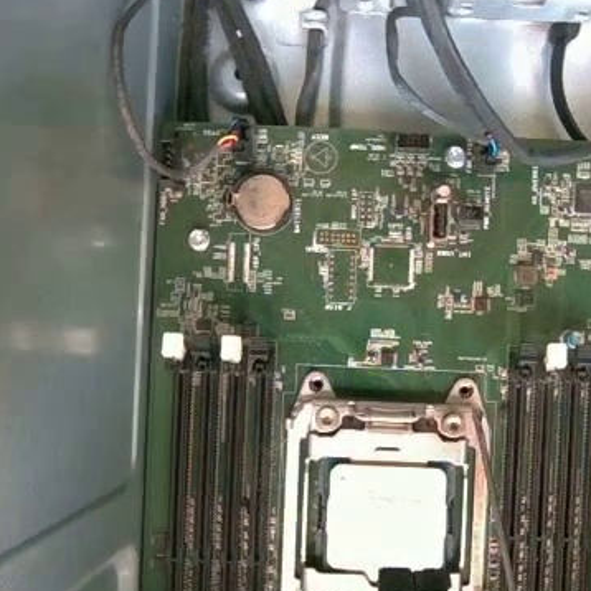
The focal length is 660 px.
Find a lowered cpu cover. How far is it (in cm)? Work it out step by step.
Pixel: (382, 423)
Edge pixels: (282, 509), (491, 516)
Size in pixels = √((491 - 282)² + (516 - 509)²) = 209 px
Actual size ≈ 7.8 cm
Distance = focal length × actual size / size in pixels = 660 × 7.8 / 209 = 24.6 cm
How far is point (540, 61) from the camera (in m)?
0.258
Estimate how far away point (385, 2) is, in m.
0.259
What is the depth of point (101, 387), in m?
0.208
